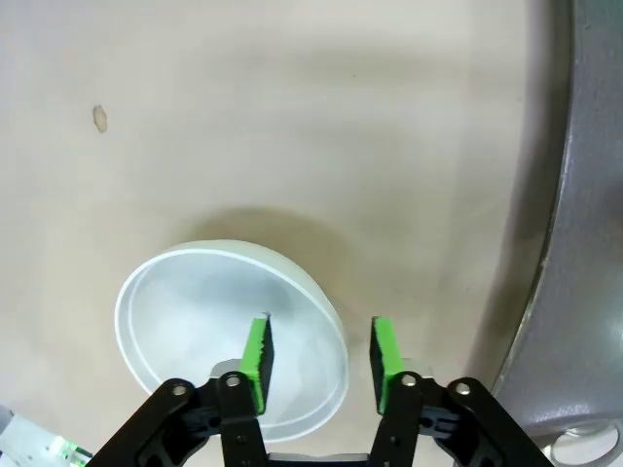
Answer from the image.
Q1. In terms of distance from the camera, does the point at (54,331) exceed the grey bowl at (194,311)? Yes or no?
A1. yes

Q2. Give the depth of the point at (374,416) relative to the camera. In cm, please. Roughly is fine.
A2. 22

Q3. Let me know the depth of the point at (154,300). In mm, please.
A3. 165

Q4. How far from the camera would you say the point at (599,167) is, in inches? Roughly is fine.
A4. 5

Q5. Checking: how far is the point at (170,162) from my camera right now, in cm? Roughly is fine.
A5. 17

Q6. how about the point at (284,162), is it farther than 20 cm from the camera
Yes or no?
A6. no

